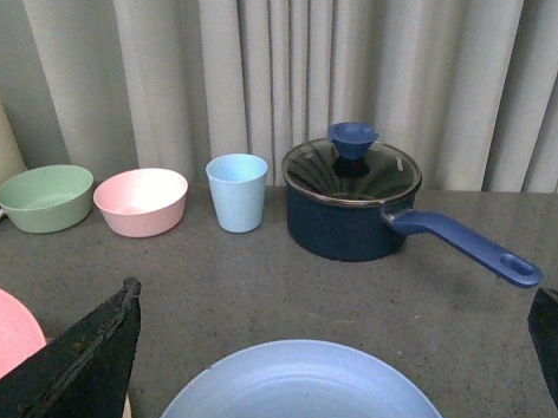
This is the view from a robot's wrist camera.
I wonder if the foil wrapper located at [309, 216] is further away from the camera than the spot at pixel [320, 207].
I don't see any foil wrapper in this image.

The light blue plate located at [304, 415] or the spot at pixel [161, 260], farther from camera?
I'd go with the spot at pixel [161, 260].

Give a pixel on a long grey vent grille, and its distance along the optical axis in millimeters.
I can't find the long grey vent grille in this picture.

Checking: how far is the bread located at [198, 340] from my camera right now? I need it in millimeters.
This photo doesn't show any bread.

